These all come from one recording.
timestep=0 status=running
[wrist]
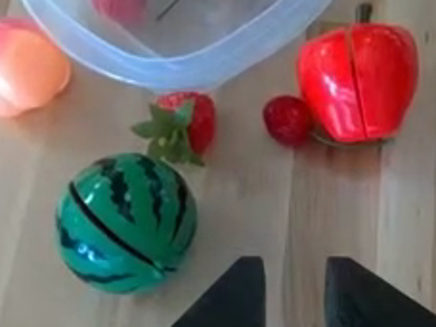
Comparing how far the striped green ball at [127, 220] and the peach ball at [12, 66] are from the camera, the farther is the peach ball.
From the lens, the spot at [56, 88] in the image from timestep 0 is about 33.0 cm away.
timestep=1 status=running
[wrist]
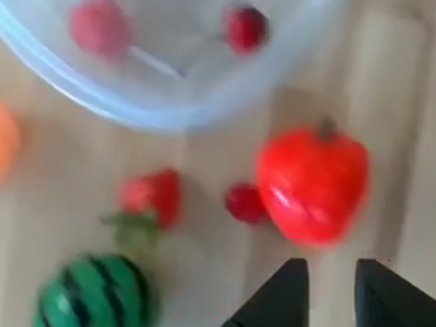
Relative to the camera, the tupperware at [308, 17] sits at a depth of 27.2 cm.
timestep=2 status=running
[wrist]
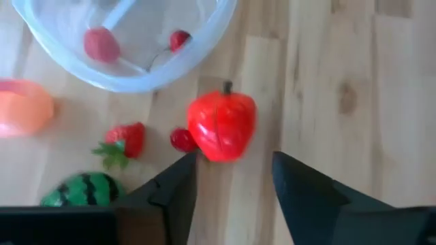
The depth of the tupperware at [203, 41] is 22.8 cm.
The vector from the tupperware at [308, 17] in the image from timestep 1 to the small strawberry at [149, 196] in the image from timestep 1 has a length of 13.1 cm.
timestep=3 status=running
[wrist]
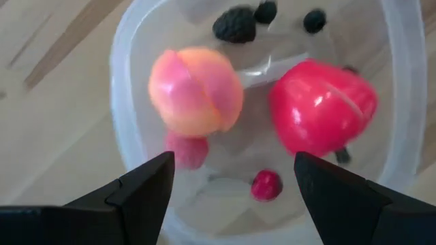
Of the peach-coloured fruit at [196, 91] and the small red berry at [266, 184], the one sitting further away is the small red berry.
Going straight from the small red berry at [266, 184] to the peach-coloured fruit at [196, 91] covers 9.6 cm.
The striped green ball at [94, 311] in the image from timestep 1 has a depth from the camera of 23.0 cm.
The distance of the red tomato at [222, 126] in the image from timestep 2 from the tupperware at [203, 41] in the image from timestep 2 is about 10.7 cm.
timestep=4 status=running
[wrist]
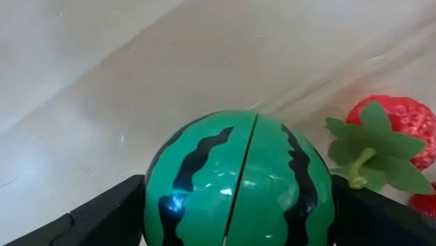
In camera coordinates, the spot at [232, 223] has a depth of 7.6 cm.
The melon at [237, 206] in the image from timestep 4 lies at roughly 7.6 cm from the camera.
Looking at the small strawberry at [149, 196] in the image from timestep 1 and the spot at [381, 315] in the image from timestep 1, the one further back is the small strawberry at [149, 196] in the image from timestep 1.
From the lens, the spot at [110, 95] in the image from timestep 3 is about 15.5 cm away.
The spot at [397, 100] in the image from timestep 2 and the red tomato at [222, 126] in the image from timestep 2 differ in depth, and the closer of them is the red tomato at [222, 126] in the image from timestep 2.
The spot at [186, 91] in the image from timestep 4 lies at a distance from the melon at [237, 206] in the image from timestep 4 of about 5.5 cm.
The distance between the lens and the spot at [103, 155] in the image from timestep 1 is 28.7 cm.
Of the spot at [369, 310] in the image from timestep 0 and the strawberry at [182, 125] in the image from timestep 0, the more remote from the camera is the strawberry at [182, 125] in the image from timestep 0.
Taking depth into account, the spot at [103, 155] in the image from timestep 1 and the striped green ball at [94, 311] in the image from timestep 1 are 9.2 cm apart.
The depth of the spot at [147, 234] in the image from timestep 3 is 7.6 cm.
